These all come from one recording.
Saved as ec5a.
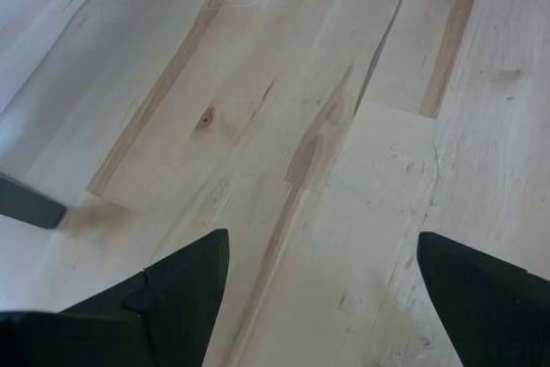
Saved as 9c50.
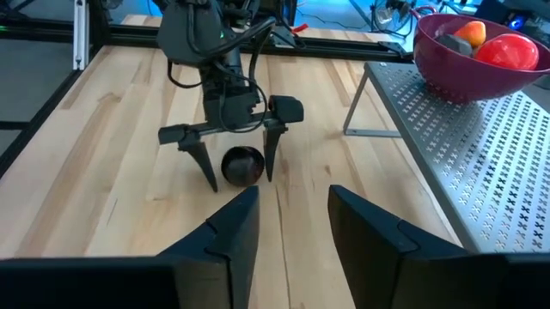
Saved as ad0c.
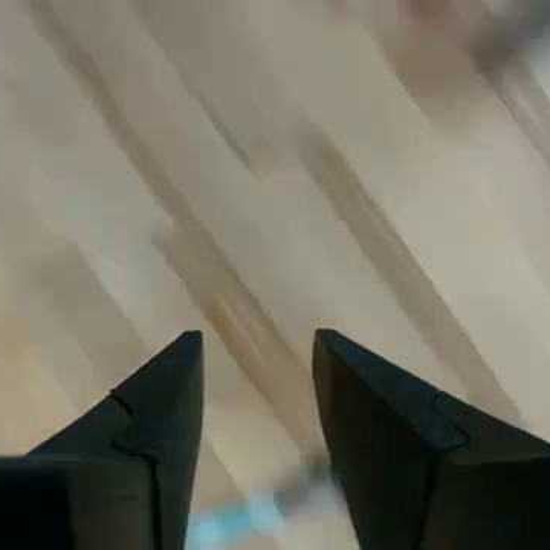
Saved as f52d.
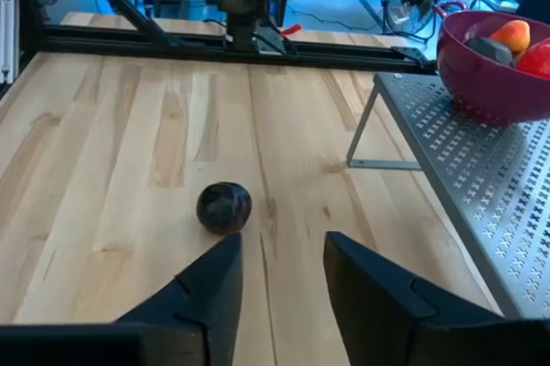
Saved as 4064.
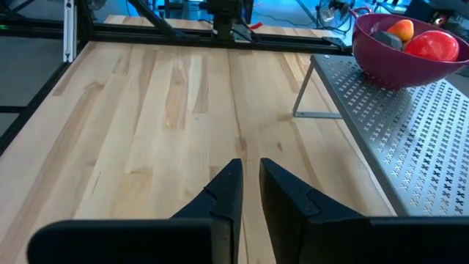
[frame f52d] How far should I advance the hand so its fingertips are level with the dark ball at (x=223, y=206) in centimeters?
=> about 23.9 cm
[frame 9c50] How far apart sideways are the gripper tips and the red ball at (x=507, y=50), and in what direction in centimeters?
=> 23.5 cm right
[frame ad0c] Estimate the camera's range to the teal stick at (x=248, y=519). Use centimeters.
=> about 23.8 cm
